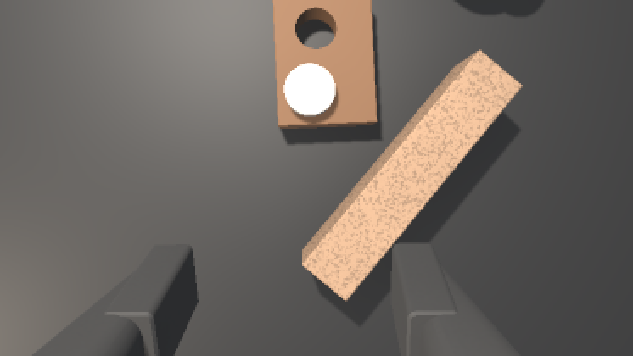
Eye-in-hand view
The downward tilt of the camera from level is 88°.
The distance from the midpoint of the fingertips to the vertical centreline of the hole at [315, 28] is 11.1 cm.
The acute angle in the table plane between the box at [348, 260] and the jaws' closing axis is 50°.
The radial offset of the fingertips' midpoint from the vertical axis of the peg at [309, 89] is 7.1 cm.
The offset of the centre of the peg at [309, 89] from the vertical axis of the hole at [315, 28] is 4.0 cm.
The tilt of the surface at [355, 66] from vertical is 90°.
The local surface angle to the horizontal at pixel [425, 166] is 0°.
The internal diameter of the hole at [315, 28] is 2.6 cm.
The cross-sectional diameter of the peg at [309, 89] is 3.1 cm.
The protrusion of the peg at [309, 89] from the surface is 1.0 cm.
